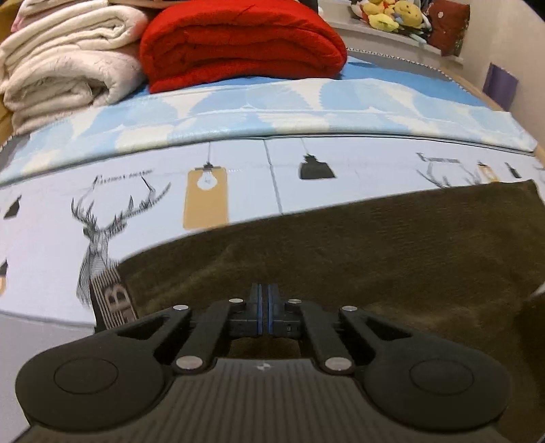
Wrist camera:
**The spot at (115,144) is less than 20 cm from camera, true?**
No.

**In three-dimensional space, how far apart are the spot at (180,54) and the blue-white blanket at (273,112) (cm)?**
Around 31.6 cm.

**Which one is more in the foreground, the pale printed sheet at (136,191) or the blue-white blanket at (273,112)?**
The pale printed sheet.

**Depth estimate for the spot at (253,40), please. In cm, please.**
Around 51.2 cm.

